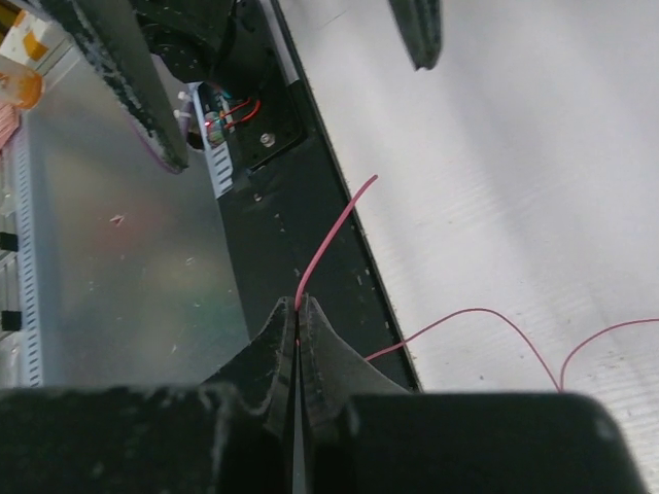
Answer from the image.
- Could you estimate how far the point at 301,216 is from the camera?
- 39.4 cm.
- Could you estimate how far the point at 355,245 is from the camera?
- 36.6 cm.
- Could you estimate how far the point at 442,104 is from the camera?
- 35.0 cm.
